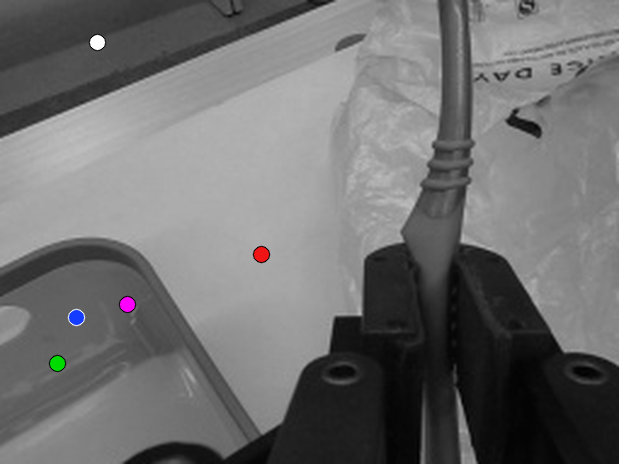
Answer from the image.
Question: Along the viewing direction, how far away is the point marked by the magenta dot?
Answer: 27.0 cm

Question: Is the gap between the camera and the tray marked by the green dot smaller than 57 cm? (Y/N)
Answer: Y

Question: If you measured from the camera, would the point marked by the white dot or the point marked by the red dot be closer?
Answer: The point marked by the red dot

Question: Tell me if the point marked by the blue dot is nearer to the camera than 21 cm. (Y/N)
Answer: N

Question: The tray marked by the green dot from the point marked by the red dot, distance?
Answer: 12.4 cm

